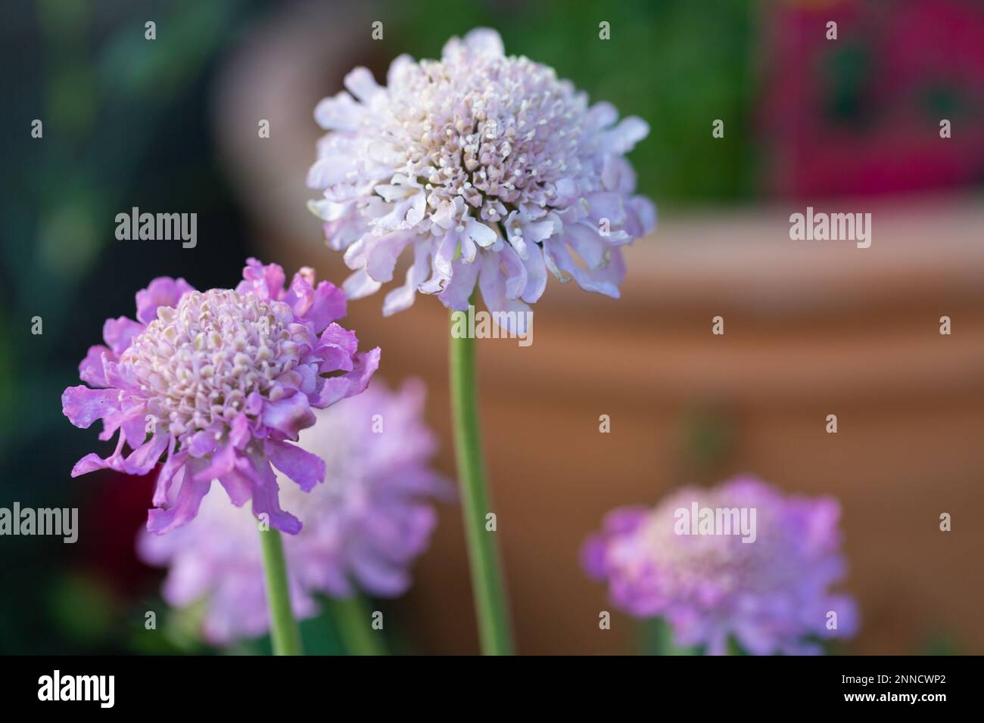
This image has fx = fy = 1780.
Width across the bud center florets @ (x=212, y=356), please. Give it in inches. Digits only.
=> 0.9
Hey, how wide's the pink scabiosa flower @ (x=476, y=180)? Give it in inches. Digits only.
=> 1.9
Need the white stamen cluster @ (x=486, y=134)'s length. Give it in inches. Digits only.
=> 1.3
